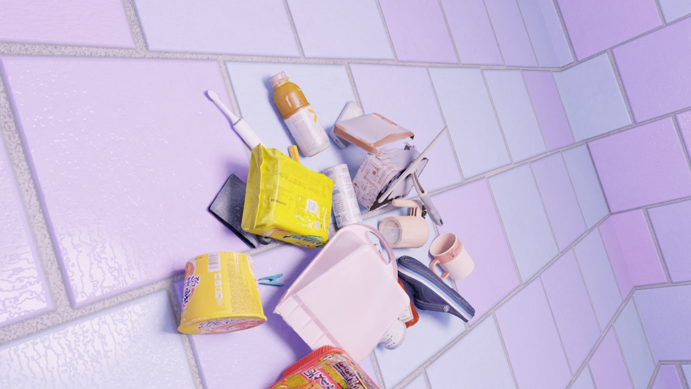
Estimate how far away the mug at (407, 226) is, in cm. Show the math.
Opposite edges: (378, 227), (429, 227)
Real size ≈ 12.5 cm
Size in the image = 429 − 378 = 51 px
Focal length ≈ 500 px
Distance from the camera = focal length × real size ÷ size in the image = 500 × 12.5 ÷ 51 = 122.5 cm
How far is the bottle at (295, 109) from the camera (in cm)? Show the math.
Opposite edges: (275, 74), (319, 153)
Real size ≈ 19.5 cm
Size in the image = √((319 − 275)² + (153 − 74)²) = 90 px
Distance from the camera = focal length × real size ÷ size in the image = 500 × 19.5 ÷ 90 = 108.3 cm
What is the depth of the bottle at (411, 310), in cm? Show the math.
Opposite edges: (376, 243), (412, 325)
Real size ≈ 21.1 cm
Size in the image = √((412 − 376)² + (325 − 243)²) = 90 px
Distance from the camera = focal length × real size ÷ size in the image = 500 × 21.1 ÷ 90 = 117.2 cm
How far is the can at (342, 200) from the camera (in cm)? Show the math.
Opposite edges: (333, 166), (350, 224)
Real size ≈ 13.8 cm
Size in the image = √((350 − 333)² + (224 − 166)²) = 60 px
Distance from the camera = focal length × real size ÷ size in the image = 500 × 13.8 ÷ 60 = 115.0 cm
